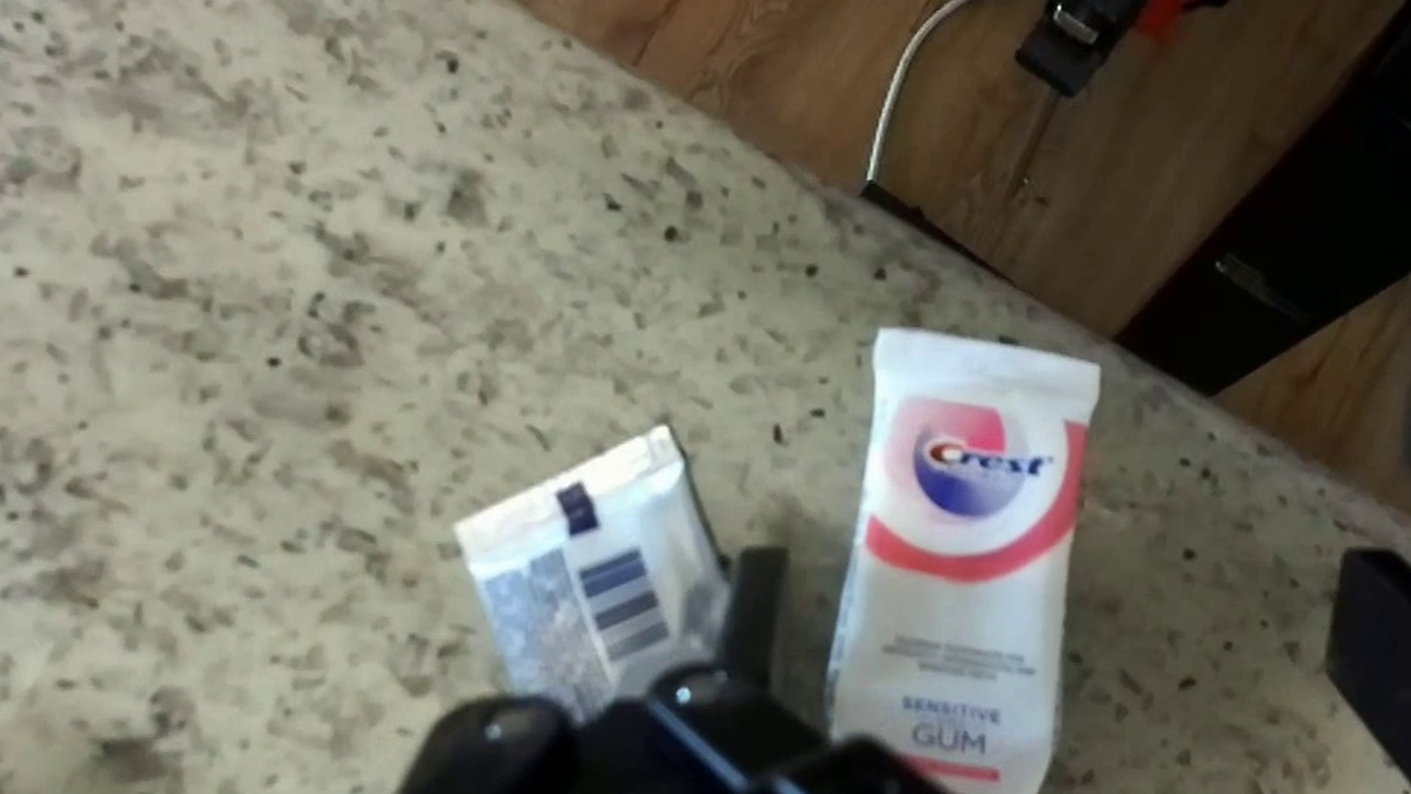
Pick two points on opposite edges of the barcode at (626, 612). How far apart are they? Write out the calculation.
Real span ≈ 1.5 cm
Opposite edges: (606, 559), (640, 650)
Apparent span = √((640 - 606)² + (650 - 559)²) = 97 px
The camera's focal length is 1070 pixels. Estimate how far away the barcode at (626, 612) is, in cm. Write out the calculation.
Depth = focal length · real span / apparent span = 1070 · 1.5 / 97 = 16.5 cm
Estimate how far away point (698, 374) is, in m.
0.18
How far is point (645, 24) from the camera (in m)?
1.06
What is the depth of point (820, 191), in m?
0.18
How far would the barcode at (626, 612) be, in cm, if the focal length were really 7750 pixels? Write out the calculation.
Depth = focal length · real span / apparent span = 7750 · 1.5 / 97 = 119.8 cm
